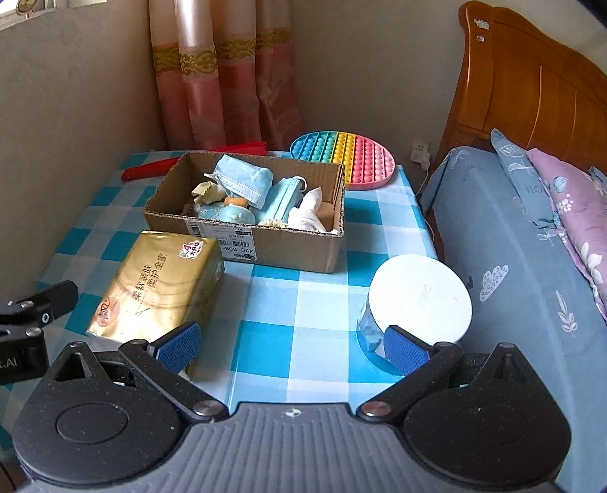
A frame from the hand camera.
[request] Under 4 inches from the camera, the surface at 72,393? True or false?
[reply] True
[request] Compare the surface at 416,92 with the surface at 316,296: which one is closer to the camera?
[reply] The surface at 316,296
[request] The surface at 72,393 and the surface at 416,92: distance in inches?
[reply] 50.5 inches
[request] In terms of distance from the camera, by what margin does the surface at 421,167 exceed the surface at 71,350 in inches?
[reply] 45.6 inches
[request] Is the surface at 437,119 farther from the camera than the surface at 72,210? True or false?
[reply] True
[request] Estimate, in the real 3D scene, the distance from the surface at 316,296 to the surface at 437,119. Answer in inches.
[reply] 44.7 inches
